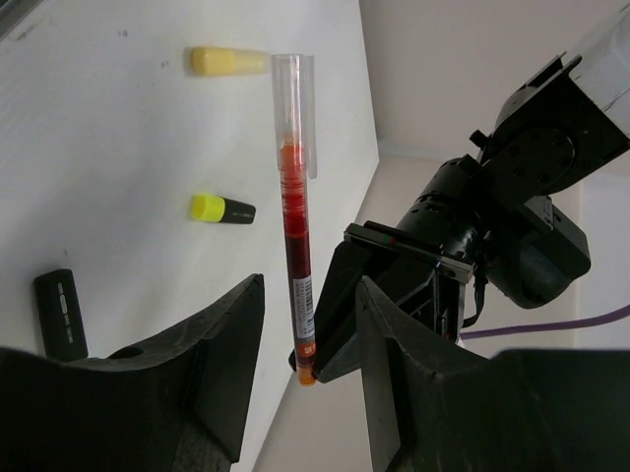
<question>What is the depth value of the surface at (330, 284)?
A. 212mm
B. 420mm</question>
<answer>A</answer>
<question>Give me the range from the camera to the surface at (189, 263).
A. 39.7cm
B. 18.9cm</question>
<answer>A</answer>
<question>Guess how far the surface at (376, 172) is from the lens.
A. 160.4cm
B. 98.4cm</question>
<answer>B</answer>
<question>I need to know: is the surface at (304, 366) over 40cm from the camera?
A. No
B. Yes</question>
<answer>A</answer>
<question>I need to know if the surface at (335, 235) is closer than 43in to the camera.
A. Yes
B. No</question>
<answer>A</answer>
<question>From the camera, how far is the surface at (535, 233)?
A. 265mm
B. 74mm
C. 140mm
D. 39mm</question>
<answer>A</answer>
